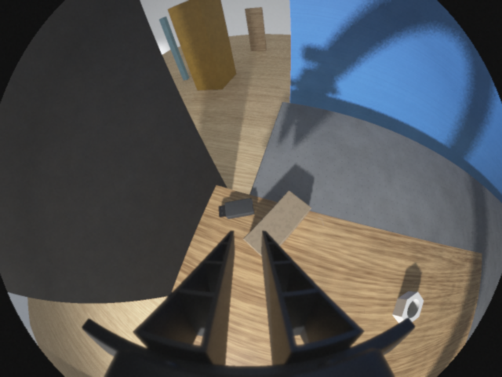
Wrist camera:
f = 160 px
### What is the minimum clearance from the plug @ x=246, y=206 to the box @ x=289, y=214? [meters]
0.016

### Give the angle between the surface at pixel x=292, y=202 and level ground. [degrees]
0

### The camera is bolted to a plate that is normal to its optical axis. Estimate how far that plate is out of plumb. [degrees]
63

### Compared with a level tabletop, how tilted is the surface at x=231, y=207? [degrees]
0

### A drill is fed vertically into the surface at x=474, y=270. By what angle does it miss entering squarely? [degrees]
0

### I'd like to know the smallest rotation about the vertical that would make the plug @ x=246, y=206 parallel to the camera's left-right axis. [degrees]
9

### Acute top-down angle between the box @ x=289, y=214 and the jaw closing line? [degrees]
46

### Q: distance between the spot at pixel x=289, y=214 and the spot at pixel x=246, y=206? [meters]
0.051

